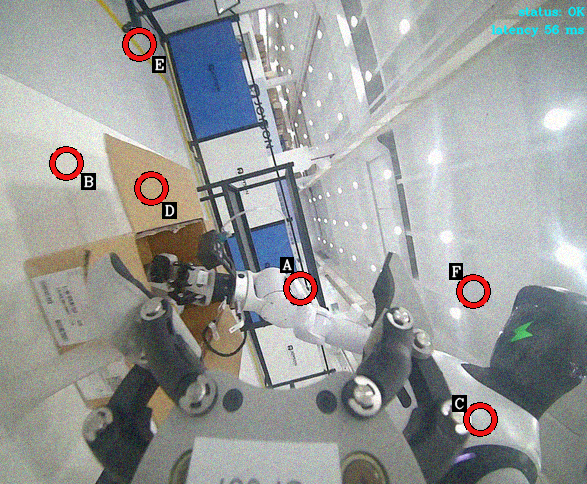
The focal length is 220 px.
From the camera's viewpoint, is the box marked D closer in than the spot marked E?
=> yes
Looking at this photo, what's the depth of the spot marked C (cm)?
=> 33.7 cm
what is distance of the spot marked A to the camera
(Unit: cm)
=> 47.4 cm
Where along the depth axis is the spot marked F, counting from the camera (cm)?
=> 413.7 cm
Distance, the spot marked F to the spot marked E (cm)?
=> 645.0 cm
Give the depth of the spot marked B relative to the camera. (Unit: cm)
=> 36.6 cm
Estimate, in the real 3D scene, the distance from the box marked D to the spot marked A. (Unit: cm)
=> 33.2 cm
